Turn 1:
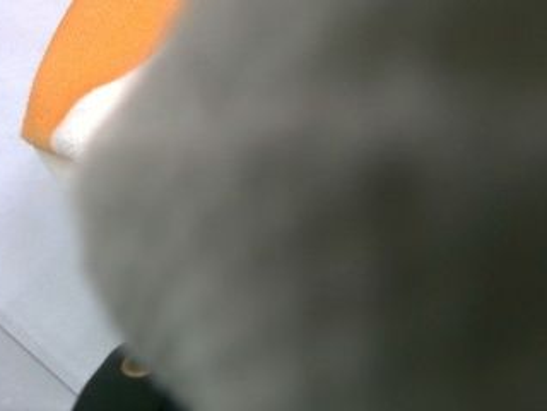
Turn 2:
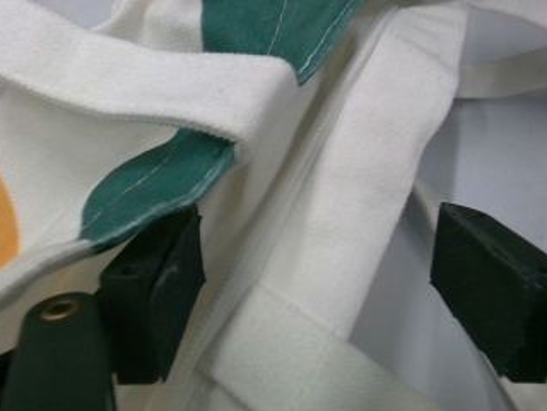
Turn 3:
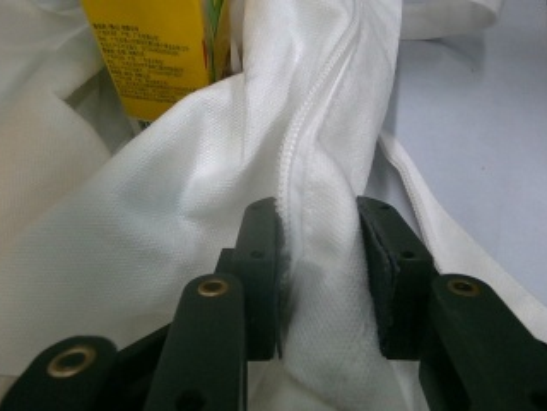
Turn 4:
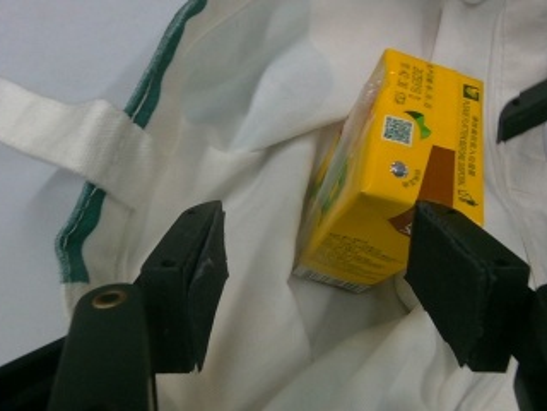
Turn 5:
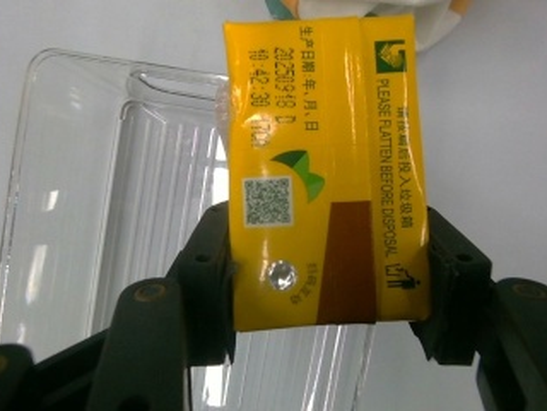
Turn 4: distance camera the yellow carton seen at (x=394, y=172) 115 millimeters
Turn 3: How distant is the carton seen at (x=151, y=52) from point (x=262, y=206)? 83 millimeters
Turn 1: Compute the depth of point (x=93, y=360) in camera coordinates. 106 millimeters
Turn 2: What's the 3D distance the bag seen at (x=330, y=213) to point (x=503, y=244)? 66 millimeters
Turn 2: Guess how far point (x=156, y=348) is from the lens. 70 millimeters
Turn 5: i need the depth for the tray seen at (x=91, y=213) 227 millimeters
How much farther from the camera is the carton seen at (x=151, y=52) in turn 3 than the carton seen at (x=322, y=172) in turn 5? 59 millimeters
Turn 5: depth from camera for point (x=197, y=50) 224 millimeters
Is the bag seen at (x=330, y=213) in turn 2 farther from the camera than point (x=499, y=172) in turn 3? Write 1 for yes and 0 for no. 0
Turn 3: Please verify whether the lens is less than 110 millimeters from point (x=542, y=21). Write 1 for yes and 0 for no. 0
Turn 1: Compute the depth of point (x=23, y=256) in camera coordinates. 122 millimeters
